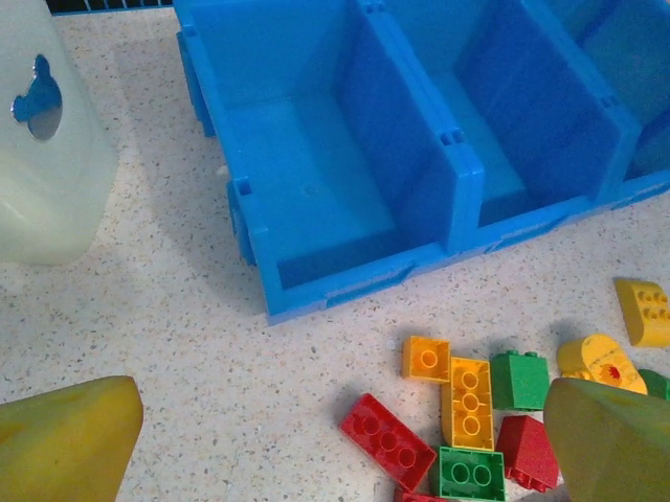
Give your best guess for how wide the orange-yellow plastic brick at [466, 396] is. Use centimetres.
Roughly 3.6 cm.
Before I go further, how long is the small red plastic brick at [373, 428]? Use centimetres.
It comes to about 6.6 cm.
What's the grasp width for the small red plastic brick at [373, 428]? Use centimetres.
roughly 3.1 cm
